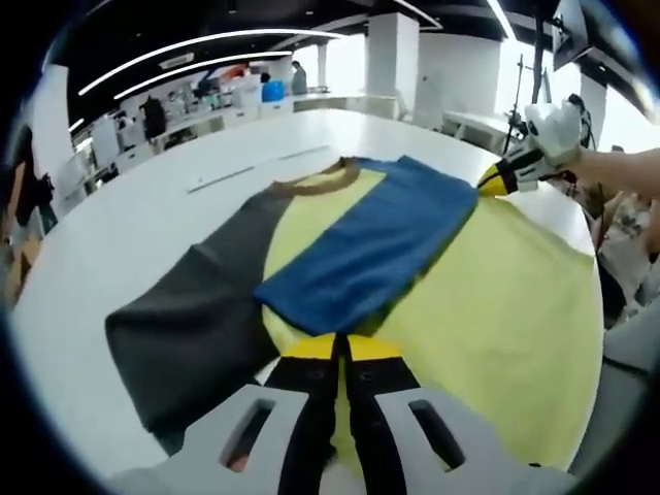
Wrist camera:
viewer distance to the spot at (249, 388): 6 cm.
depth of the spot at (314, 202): 25 cm.
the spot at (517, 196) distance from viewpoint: 29 cm.
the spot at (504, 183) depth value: 24 cm.
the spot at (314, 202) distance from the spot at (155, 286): 19 cm.
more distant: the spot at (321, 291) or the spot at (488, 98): The spot at (488, 98).
